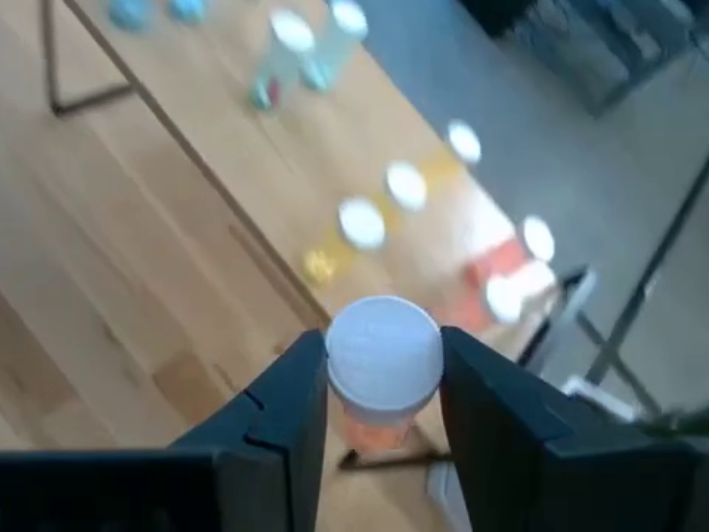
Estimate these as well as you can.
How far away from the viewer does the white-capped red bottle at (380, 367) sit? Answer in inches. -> approx. 3.8 in
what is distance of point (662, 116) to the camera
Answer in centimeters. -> approx. 328.1 cm
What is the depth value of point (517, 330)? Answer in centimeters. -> approx. 36.3 cm
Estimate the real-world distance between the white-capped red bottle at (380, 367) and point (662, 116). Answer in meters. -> approx. 3.941 m
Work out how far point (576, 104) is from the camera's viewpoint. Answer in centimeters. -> approx. 278.7 cm
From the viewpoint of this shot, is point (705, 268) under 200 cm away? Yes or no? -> no
